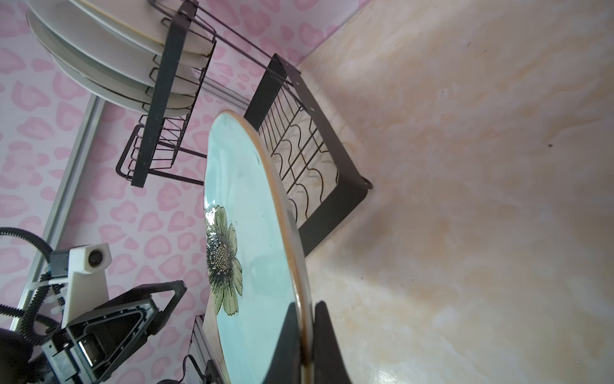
camera depth of point (508, 318) (mm): 154
farther item, point (460, 293) vs point (275, 51): point (275, 51)
point (358, 164) camera distance (mm): 298
point (198, 268) depth from viewpoint (mm): 742
dist point (275, 51) to point (198, 268) (mm): 681
Distance (point (358, 164), point (460, 293)) (mm): 175
camera range to point (317, 360) (mm): 64
point (200, 356) distance to camera (mm): 615
